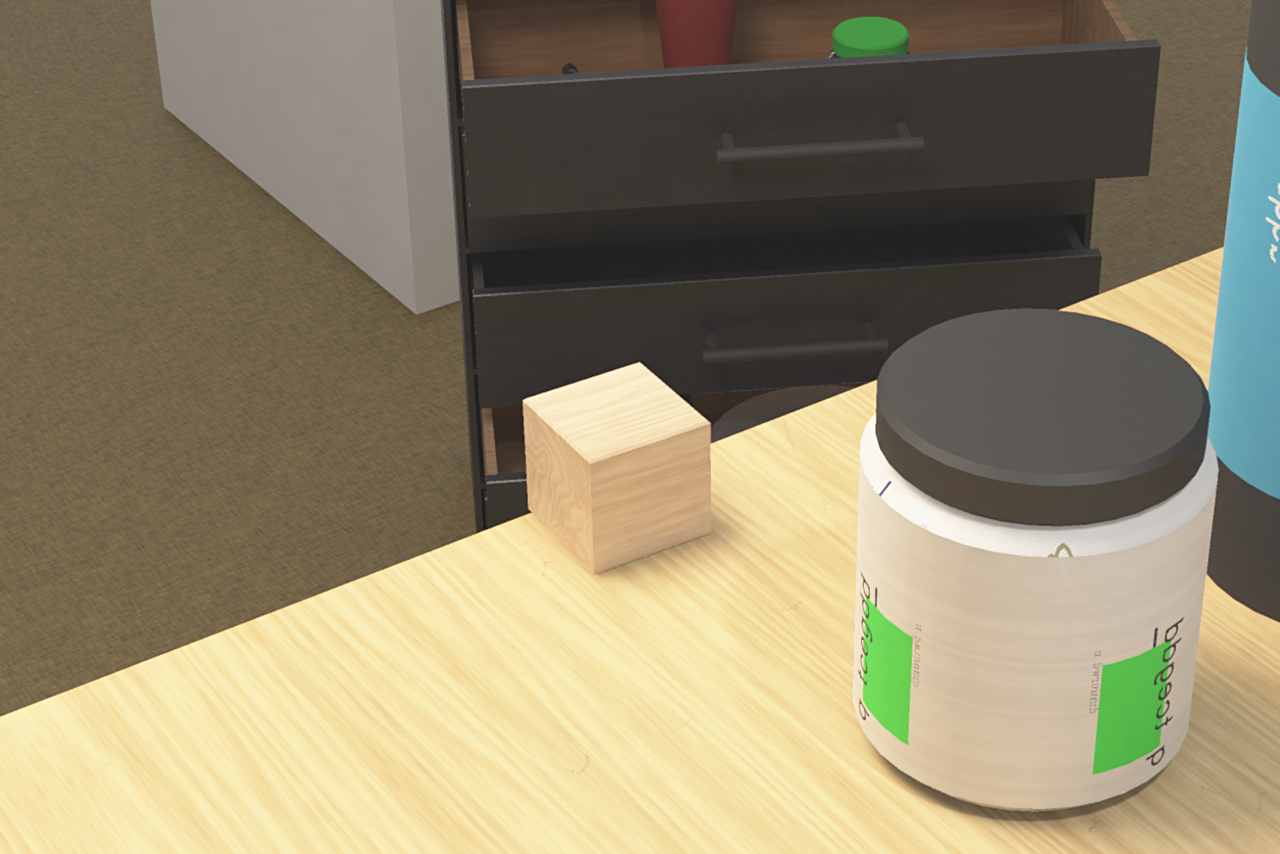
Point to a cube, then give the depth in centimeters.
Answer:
(618, 467), 75.3 centimeters

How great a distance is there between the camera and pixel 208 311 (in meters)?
2.75

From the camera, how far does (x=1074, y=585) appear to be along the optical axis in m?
0.63

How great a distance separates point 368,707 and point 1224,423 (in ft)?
0.82

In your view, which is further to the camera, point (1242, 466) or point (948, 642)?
point (1242, 466)

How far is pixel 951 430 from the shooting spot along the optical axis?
0.64 metres

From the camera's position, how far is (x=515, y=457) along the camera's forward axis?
2278 mm

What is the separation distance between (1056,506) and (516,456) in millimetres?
1669

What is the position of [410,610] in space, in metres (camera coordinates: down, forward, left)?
(0.053, 0.756, 0.066)

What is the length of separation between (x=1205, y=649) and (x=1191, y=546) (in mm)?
96

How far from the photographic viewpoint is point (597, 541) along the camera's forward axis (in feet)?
2.50

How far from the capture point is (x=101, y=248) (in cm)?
287.3

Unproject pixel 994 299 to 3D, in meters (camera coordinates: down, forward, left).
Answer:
(-0.103, 2.125, -0.286)

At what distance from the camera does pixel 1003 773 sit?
0.66 metres

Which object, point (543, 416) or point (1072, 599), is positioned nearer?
point (1072, 599)

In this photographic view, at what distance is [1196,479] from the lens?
2.121 feet

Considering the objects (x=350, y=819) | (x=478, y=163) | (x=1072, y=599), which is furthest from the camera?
(x=478, y=163)

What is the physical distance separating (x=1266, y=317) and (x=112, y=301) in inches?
86.44
